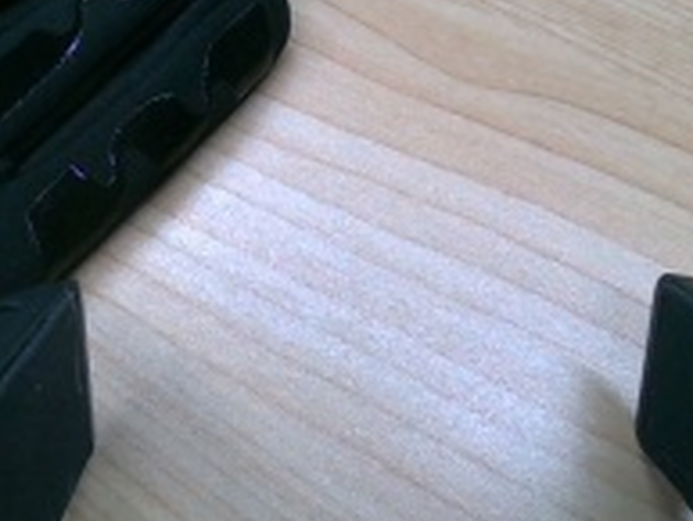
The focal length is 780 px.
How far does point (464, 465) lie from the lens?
0.345 ft

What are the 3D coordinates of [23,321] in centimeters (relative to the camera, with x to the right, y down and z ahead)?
(-3.2, 0.6, 7.6)

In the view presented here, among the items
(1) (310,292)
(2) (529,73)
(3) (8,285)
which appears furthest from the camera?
(2) (529,73)

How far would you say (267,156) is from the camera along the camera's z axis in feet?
0.42

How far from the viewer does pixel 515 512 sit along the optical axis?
0.341 ft

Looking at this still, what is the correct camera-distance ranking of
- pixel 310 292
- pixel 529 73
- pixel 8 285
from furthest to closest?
pixel 529 73, pixel 310 292, pixel 8 285

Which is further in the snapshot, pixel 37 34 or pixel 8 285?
pixel 37 34

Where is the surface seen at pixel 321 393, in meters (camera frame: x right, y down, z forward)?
(-0.004, 0.019, 0.109)

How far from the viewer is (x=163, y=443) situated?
10.5cm

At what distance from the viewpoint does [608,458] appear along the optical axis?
0.11 meters

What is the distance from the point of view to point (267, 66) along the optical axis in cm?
13.7

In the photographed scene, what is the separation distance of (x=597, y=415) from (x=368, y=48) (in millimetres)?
74

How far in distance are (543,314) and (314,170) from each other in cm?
4.2

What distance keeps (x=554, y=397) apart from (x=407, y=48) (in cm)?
6.7

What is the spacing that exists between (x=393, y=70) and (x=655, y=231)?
0.05 metres

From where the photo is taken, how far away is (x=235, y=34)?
0.437 feet

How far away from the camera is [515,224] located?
0.407ft

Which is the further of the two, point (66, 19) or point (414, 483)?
point (66, 19)

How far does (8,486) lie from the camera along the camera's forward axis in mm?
67

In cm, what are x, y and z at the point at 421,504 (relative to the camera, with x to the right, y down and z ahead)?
(1.0, 3.3, 10.5)

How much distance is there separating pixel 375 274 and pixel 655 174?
50 mm

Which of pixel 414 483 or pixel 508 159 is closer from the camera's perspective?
pixel 414 483

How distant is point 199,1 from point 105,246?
1.85 inches
